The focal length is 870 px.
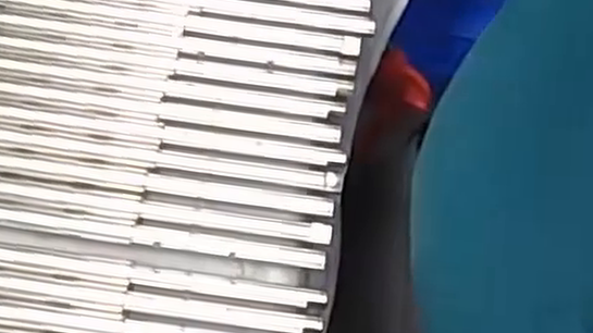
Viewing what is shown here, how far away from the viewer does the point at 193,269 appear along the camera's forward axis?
0.327 m

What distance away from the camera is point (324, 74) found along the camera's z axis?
355 millimetres

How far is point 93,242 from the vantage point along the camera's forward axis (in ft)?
1.080

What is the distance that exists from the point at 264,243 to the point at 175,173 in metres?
0.044

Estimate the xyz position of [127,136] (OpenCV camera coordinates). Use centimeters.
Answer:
(-6.6, -1.2, 34.2)

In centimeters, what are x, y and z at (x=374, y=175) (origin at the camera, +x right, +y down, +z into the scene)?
(5.0, 0.6, 55.6)

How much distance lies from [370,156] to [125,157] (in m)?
0.248

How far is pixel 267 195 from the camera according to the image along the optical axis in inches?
13.26

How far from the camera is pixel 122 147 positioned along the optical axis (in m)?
0.341

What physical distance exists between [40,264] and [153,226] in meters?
0.043

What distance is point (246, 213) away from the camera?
0.335 metres

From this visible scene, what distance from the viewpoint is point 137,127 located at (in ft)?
1.125

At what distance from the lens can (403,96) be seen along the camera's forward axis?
0.569 m

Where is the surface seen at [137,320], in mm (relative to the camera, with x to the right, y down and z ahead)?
(-58, 56, 320)

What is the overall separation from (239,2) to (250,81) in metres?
0.036

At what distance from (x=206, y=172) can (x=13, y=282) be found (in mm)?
81

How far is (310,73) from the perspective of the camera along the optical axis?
355 mm

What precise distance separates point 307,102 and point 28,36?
116 mm
